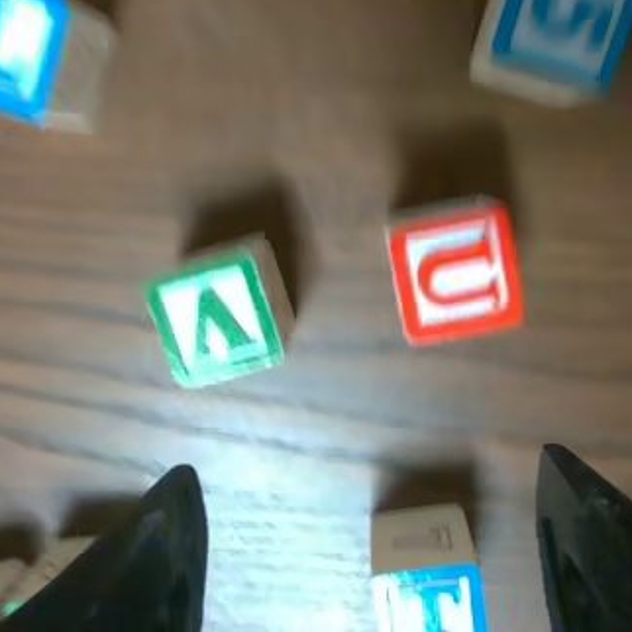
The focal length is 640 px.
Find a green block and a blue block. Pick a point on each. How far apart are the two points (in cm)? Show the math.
Green block: pixel (218, 315), depth ≈ 16.2 cm
Blue block: pixel (428, 589), depth ≈ 17.5 cm
Gap across the image ≈ 9.5 cm
Depth gap = 17.5 - 16.2 = 1.3 cm
Total distance = sqrt(gap across the image^2 + depth gap^2) = sqrt(9.5^2 + 1.3^2) = 9.6 cm
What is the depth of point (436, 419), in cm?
19.9
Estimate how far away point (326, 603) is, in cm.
21.2
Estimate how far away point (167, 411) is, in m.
0.200
